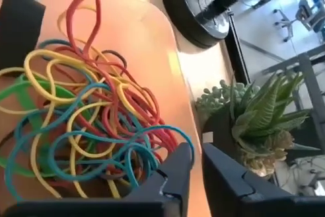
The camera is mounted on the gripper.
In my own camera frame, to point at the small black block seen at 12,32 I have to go up.
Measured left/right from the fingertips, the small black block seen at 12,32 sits 10.4 cm to the left.
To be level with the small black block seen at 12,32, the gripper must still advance 3.2 cm.
